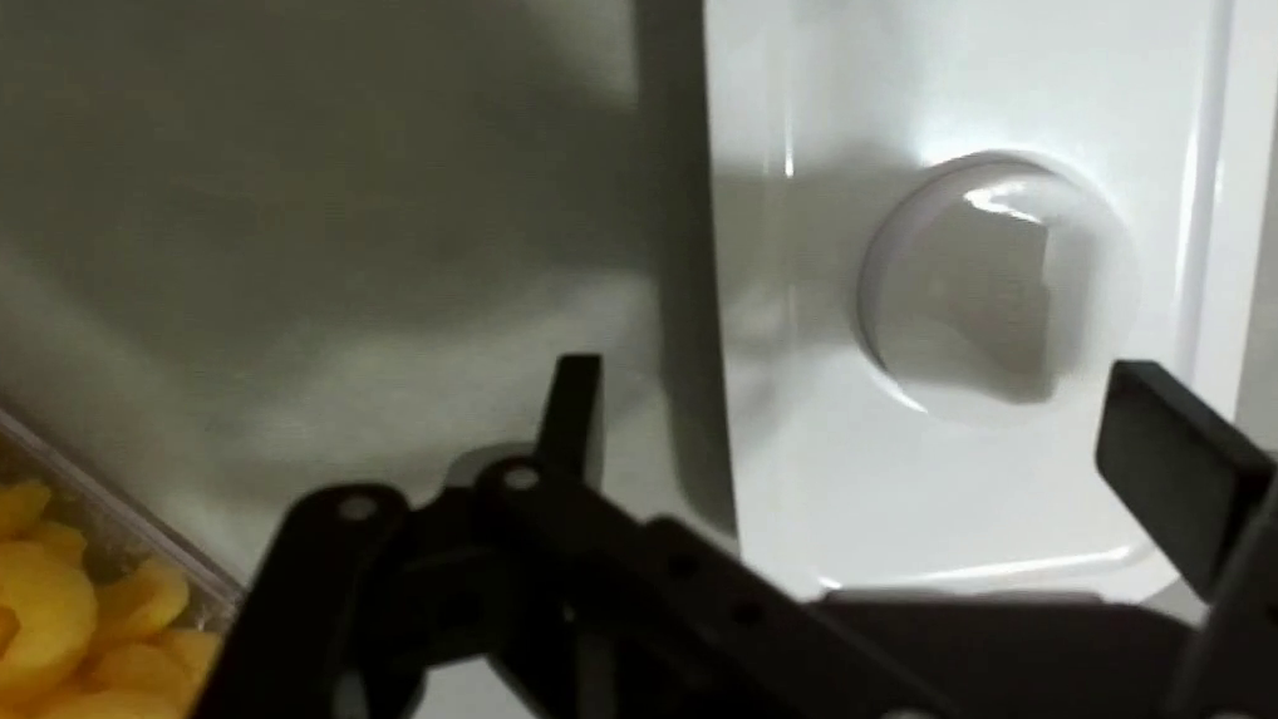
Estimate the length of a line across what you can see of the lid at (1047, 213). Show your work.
Real size ≈ 12.3 cm
Edges: (713, 206), (1263, 219)
Size in pixels = √((1263 − 713)² + (219 − 206)²) = 550 px
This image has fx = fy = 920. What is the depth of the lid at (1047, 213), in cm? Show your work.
Depth = focal length × real size ÷ size in pixels = 920 × 12.3 ÷ 550 = 20.6 cm
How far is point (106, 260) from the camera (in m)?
0.199
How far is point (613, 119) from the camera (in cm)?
19.8
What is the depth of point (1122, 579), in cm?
23.3
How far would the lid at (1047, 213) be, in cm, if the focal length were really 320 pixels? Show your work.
Depth = focal length × real size ÷ size in pixels = 320 × 12.3 ÷ 550 = 7.2 cm
